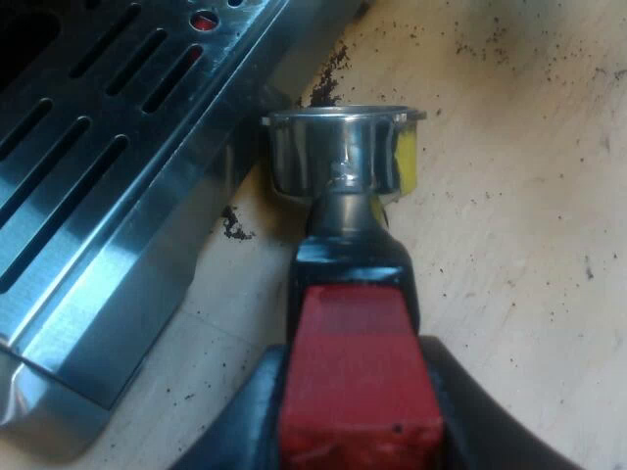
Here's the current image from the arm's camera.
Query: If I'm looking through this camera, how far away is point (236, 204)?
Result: about 266 millimeters
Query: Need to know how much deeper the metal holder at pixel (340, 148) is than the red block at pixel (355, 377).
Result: about 108 millimeters
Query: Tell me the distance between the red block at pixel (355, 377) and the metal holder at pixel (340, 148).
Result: about 122 millimeters
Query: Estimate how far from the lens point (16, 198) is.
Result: about 197 millimeters
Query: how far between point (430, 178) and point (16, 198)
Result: about 174 millimeters
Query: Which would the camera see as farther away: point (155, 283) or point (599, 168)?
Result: point (599, 168)
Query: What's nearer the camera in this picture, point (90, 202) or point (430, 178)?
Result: point (90, 202)
